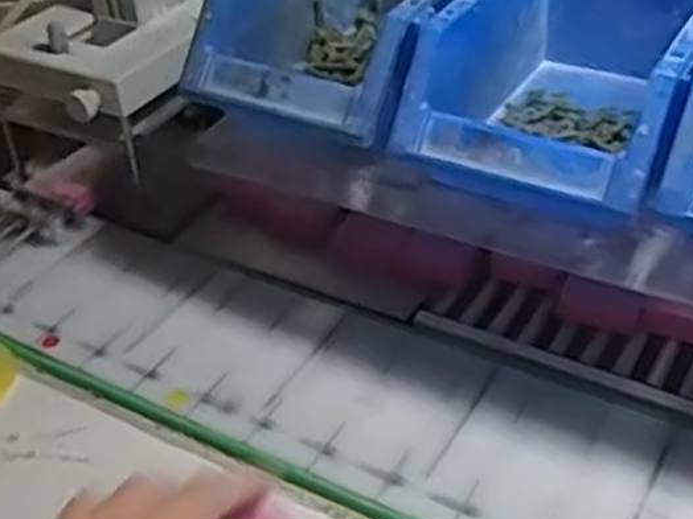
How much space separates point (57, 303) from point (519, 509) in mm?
305

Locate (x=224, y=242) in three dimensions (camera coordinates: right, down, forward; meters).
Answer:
(-0.081, -0.011, 0.644)

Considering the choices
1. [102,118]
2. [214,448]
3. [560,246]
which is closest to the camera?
[560,246]

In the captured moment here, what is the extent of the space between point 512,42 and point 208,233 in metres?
0.24

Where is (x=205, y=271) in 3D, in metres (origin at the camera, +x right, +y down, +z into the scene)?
(-0.089, 0.007, 0.617)

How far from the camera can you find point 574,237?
45.6cm

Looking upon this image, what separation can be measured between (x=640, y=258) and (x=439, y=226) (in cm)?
9.8

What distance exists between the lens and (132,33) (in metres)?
0.64

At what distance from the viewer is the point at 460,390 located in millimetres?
516

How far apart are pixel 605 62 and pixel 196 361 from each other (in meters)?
0.29

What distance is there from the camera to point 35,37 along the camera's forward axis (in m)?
0.66

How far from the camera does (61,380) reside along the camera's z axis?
1.819ft

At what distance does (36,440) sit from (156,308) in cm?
10.6

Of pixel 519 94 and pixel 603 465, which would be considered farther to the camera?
pixel 519 94

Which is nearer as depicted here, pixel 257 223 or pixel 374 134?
pixel 374 134

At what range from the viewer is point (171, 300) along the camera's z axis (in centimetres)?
59.4

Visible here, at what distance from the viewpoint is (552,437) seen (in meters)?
0.49

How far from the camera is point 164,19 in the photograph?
666 mm

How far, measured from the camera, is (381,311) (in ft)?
1.92

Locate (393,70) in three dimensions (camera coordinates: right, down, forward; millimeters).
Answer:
(23, -92, 470)

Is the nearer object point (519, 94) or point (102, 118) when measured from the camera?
point (519, 94)

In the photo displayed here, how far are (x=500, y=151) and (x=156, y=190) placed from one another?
307 mm

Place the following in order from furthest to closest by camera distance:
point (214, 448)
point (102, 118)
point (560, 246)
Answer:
point (102, 118), point (214, 448), point (560, 246)
